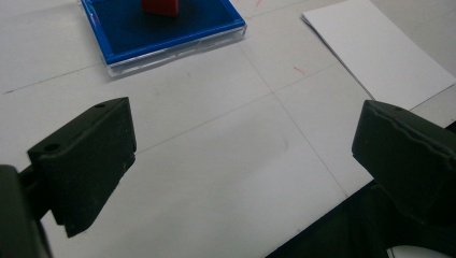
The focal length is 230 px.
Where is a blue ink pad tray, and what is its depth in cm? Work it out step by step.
Pixel: (144, 40)
Opposite edges: (96, 38), (241, 38)
Apparent size = 241 - 96 = 145 px
True size ≈ 13.3 cm
Depth = focal length × true size / apparent size = 230 × 13.3 / 145 = 21.1 cm
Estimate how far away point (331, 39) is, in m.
0.25
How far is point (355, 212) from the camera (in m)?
0.17
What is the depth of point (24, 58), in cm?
19.3
